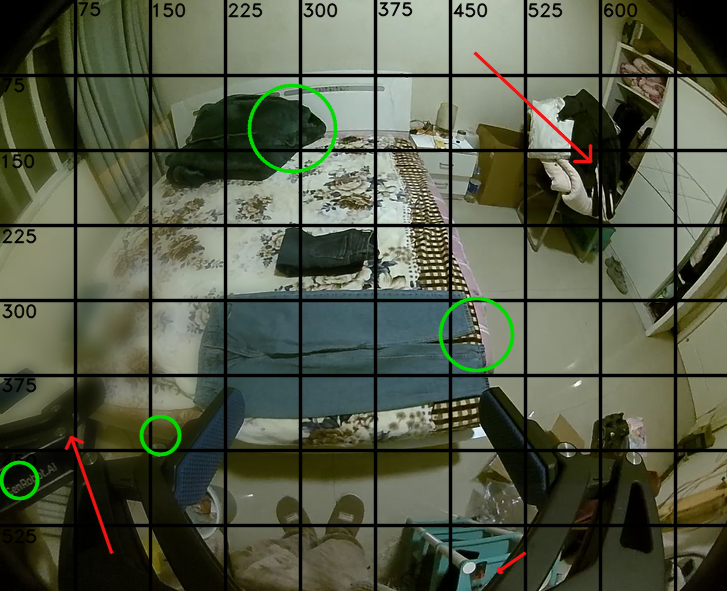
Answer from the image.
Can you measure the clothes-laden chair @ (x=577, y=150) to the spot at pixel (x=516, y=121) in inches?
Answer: Approximately 30.6 inches
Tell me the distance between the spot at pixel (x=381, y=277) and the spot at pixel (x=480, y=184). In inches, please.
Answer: Approximately 62.1 inches
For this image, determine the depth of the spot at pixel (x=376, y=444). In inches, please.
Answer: Approximately 19.0 inches
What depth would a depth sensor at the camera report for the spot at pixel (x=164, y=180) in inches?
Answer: Approximately 45.5 inches
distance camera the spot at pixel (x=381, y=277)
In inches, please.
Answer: Approximately 26.1 inches
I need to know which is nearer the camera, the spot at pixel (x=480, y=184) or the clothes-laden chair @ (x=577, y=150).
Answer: The clothes-laden chair @ (x=577, y=150)
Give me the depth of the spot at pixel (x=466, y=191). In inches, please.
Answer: Approximately 69.4 inches
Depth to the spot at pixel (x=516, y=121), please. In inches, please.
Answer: Approximately 61.0 inches
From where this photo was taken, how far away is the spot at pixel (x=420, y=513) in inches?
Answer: Approximately 31.2 inches
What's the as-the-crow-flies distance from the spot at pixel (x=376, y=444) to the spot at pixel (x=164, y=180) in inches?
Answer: Approximately 66.0 inches
